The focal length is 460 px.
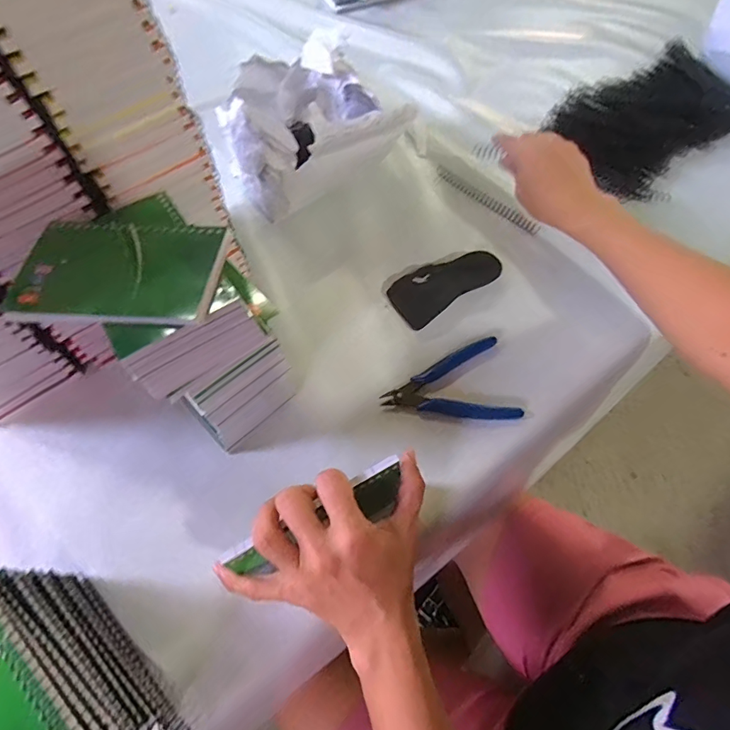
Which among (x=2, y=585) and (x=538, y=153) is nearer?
(x=2, y=585)

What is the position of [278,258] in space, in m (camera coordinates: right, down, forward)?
(-0.099, -0.123, 0.539)

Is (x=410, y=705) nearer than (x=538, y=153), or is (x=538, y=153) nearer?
(x=410, y=705)

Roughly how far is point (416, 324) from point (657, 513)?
3.211 ft

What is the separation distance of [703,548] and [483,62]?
109.7cm

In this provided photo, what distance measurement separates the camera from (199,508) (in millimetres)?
389

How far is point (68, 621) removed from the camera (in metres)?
0.30

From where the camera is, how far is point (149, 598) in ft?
1.15

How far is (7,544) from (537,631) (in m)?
0.48

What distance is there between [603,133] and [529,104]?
113mm

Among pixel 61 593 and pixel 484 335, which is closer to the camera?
pixel 61 593

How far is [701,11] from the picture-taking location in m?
0.77

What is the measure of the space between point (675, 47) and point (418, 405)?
23.30 inches

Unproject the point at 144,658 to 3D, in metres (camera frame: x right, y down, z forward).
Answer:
(-0.158, 0.211, 0.330)

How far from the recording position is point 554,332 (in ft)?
1.48

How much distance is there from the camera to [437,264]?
48.7cm

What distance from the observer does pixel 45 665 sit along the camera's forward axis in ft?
0.81

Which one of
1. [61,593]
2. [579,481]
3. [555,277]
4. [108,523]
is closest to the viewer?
[61,593]

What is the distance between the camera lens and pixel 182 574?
1.184 feet

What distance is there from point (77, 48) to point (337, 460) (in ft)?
1.12

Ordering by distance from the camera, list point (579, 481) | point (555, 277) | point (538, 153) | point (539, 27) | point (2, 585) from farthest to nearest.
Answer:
point (579, 481)
point (539, 27)
point (555, 277)
point (538, 153)
point (2, 585)

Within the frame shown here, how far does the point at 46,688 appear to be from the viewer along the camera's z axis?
23.4 cm

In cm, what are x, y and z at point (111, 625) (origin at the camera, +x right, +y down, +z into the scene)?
(-18.4, 19.0, 33.6)
